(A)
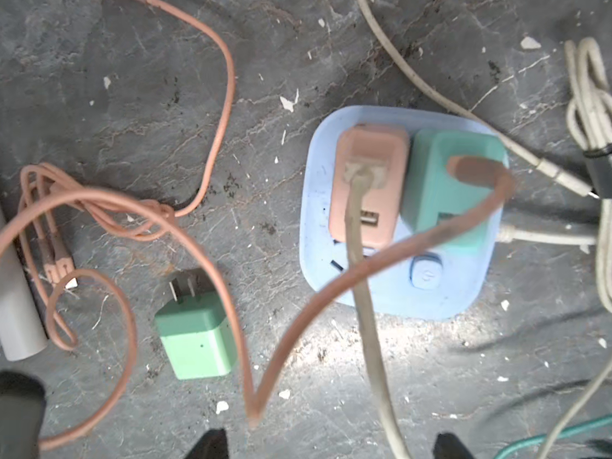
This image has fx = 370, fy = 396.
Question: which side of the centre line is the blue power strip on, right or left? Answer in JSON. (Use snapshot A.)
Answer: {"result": "right"}

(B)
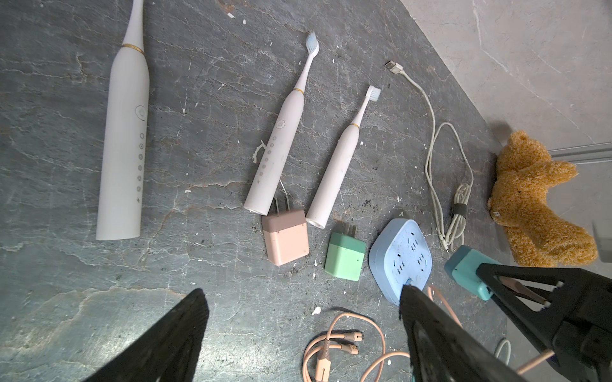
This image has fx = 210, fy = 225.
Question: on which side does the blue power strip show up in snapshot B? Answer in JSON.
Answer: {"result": "right"}

